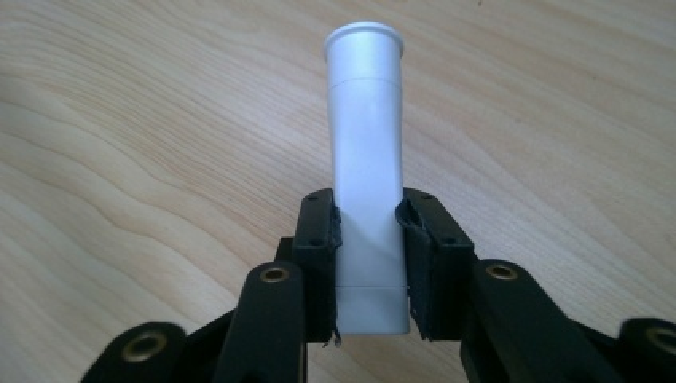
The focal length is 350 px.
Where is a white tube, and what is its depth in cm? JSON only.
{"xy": [365, 150], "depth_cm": 9.6}
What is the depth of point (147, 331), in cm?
5.9
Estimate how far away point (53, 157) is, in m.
0.173
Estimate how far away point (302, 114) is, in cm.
17.7
